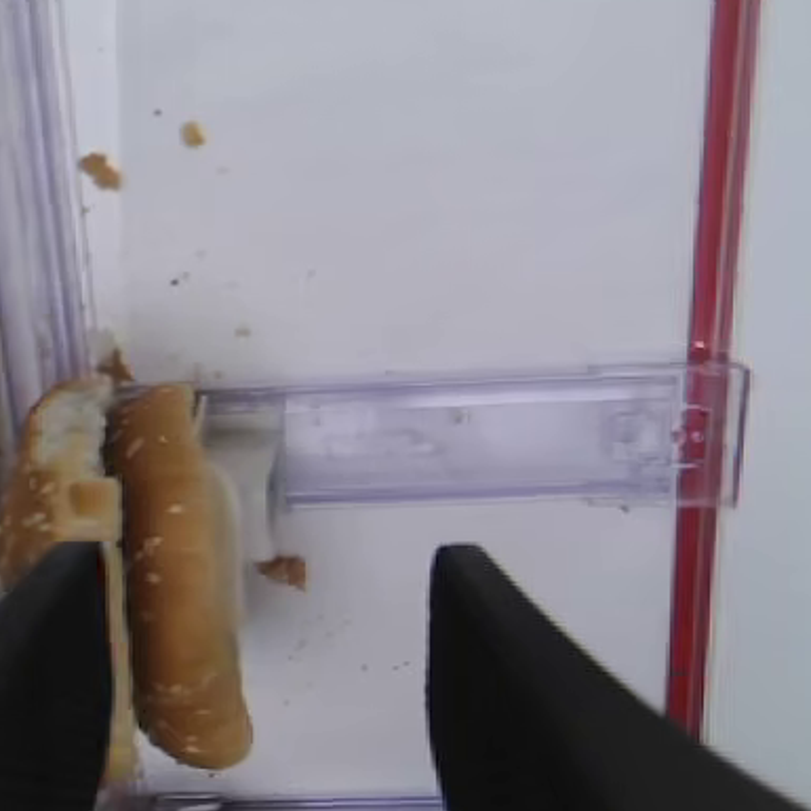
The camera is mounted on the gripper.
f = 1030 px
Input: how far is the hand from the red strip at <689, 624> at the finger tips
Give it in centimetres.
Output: 20.6
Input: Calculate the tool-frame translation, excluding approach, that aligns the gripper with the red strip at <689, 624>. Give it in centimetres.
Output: right: 11.6; down: 10.3
